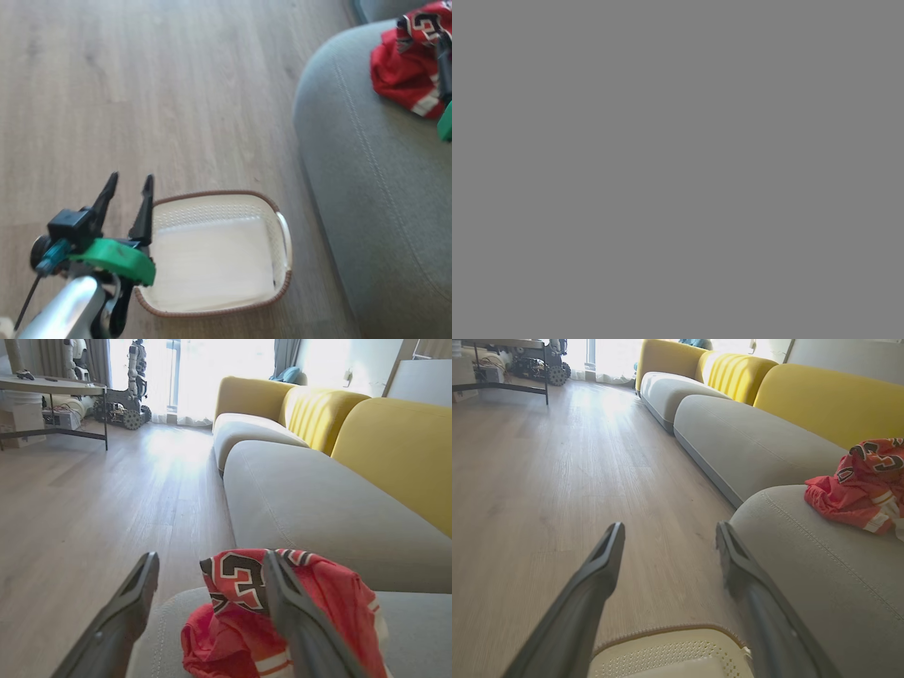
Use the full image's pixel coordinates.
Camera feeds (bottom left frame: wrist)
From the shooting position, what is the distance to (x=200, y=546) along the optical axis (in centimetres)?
118.3

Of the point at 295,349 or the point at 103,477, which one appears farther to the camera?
the point at 295,349

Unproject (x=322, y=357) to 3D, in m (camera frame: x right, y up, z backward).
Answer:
(0.970, 1.524, -2.897)

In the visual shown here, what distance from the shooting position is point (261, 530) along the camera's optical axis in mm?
778

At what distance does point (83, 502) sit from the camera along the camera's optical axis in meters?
1.380

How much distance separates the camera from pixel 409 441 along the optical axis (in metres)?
1.126

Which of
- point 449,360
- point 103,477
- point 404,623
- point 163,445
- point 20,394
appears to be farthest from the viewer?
point 163,445

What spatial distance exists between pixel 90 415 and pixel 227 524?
2978mm

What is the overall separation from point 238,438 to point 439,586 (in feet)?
4.529

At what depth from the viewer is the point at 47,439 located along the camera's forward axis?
7.587 ft

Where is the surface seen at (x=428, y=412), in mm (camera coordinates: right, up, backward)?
(792, 374, -1108)

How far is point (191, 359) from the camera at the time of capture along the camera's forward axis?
145.53 inches

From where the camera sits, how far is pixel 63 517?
121.6 centimetres

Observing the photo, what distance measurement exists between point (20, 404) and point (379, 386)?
2.564 metres

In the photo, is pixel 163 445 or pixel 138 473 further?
pixel 163 445

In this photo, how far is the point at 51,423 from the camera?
2499 mm

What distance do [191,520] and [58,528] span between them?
62.0cm

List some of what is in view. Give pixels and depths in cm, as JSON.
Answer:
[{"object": "clothing", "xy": [240, 644], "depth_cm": 24.4}, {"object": "low table", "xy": [44, 384], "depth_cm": 181.6}, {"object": "wheeled machine", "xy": [129, 405], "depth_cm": 321.7}]
